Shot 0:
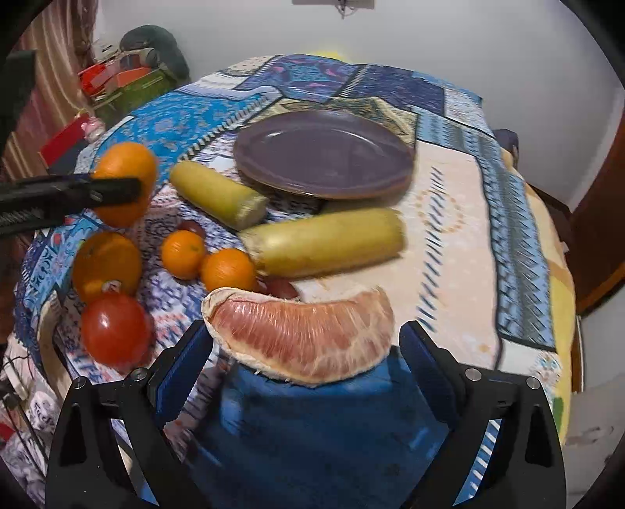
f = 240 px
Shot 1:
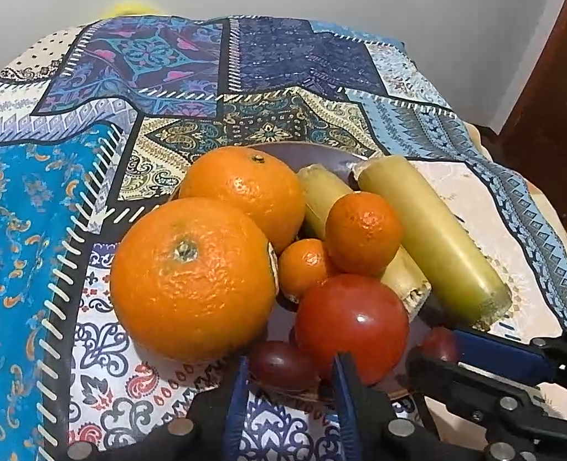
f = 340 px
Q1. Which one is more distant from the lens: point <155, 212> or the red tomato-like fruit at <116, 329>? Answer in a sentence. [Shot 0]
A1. Point <155, 212> is further.

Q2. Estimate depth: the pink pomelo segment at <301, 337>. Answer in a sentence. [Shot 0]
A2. The camera is 10.8 centimetres from the pink pomelo segment at <301, 337>.

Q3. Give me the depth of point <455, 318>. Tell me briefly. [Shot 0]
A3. Somewhere near 14.5 centimetres.

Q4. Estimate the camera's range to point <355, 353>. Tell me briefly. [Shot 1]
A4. 12.1 centimetres.

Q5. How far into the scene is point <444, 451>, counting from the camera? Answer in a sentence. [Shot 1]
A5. I'd say 6.3 centimetres.

